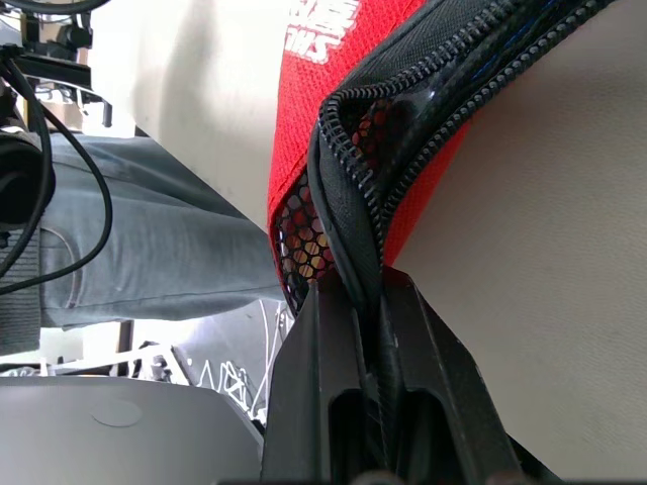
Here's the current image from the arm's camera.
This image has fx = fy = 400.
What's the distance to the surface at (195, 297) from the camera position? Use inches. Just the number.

20.6

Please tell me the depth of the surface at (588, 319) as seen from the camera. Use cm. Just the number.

9.9

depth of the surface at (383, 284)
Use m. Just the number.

0.077

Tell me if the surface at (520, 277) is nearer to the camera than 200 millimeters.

yep

